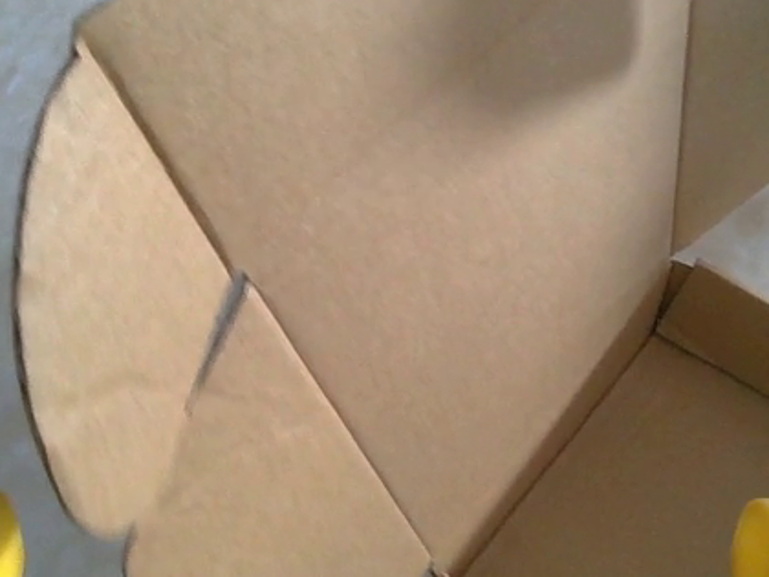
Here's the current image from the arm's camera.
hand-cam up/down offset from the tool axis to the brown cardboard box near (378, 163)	3.4cm up
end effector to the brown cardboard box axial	5.2cm
